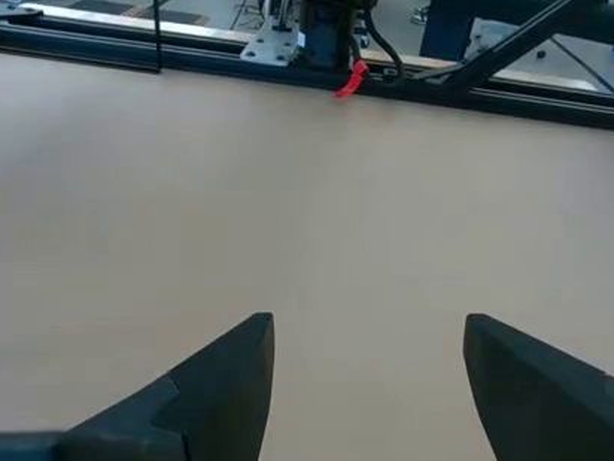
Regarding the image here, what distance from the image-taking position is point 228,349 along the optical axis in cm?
8.3

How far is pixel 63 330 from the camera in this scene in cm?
23.8

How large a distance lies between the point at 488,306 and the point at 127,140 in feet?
0.985

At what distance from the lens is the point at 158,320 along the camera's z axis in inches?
9.84

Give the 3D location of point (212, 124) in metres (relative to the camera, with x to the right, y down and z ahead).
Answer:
(-0.083, -0.093, 0.434)

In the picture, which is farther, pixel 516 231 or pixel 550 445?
pixel 516 231

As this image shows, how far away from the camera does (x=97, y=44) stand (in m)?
0.508

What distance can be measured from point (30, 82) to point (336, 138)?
0.293 m

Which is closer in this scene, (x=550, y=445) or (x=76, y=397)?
(x=550, y=445)

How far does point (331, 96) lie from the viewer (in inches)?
20.61

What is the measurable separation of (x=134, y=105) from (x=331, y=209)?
0.744 feet

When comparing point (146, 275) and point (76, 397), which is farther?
point (146, 275)

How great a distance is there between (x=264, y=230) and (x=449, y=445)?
0.570 ft

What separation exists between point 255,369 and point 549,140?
49.7cm

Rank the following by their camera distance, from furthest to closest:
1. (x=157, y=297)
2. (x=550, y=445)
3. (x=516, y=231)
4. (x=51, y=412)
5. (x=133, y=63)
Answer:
(x=133, y=63)
(x=516, y=231)
(x=157, y=297)
(x=51, y=412)
(x=550, y=445)

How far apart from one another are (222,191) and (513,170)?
0.258 metres

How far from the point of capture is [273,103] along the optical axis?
48.8 cm

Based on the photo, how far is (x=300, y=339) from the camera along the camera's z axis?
0.248 meters

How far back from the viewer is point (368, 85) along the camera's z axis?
51.6cm

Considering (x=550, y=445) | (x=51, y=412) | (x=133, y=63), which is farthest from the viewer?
(x=133, y=63)

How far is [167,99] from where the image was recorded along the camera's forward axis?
18.47 inches

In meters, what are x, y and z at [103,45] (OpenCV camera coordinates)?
(-0.208, -0.189, 0.507)

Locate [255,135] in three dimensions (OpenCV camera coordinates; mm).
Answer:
(-45, -83, 428)
